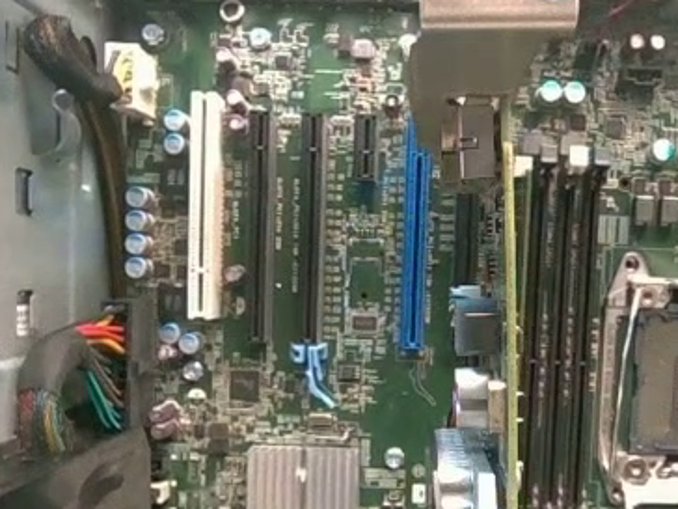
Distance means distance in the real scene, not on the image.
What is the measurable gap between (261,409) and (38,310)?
0.299 feet

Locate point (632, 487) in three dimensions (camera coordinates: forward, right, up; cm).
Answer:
(27.1, 11.6, -9.2)

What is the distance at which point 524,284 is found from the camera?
285 mm

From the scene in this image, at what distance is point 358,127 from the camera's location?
0.953 feet

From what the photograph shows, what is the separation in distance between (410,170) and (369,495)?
0.13 m

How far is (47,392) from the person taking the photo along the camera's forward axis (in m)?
0.24

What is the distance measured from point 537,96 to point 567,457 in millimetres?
145

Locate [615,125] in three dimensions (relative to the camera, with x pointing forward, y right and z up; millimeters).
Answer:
(287, 110, 51)

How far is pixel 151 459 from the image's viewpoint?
29.9 cm

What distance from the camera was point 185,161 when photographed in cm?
30.3

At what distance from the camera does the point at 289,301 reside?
299mm

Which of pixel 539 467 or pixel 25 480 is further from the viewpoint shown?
pixel 539 467

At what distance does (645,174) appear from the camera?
28.6cm

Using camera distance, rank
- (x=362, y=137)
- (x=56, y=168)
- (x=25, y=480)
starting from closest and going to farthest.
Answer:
(x=25, y=480) → (x=56, y=168) → (x=362, y=137)

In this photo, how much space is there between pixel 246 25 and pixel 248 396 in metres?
0.15

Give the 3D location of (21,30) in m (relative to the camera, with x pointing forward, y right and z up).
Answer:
(0.249, -0.097, 0.068)

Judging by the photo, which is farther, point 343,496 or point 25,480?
point 343,496

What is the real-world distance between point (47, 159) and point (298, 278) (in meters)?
0.10

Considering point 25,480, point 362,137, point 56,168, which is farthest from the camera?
point 362,137

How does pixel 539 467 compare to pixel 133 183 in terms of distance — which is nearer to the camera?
pixel 539 467

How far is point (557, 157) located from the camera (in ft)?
0.94

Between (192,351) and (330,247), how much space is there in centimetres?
6.8

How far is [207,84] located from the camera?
305 millimetres
